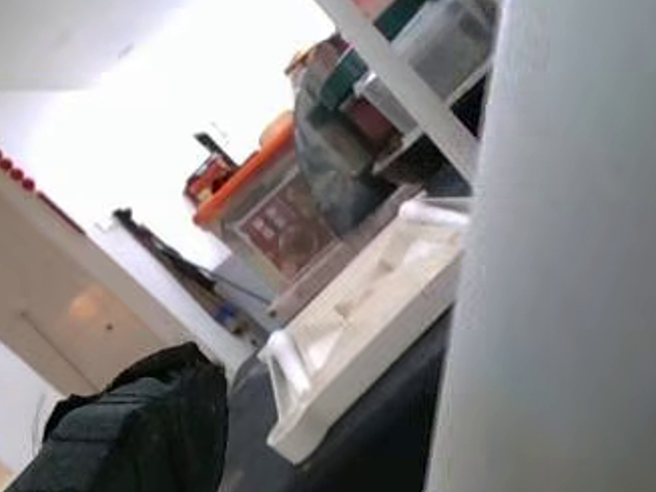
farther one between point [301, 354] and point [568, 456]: point [301, 354]
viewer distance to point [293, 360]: 90.2 centimeters
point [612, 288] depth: 6.6 centimeters
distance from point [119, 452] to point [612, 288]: 4.7 centimeters
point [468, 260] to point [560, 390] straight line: 1.6 centimeters
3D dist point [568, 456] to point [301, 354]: 85.3 centimeters
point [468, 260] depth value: 7.8 centimeters
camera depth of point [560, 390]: 7.0 centimeters
